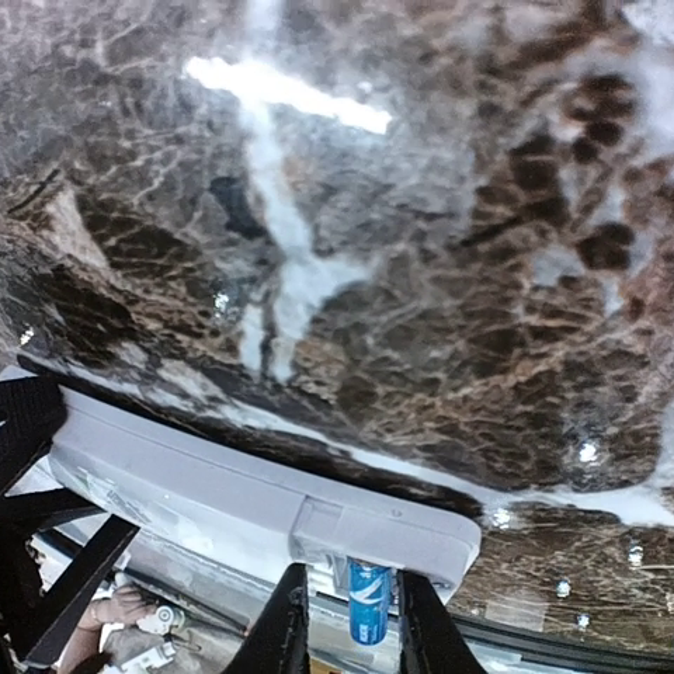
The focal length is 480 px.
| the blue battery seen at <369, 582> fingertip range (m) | 0.005 |
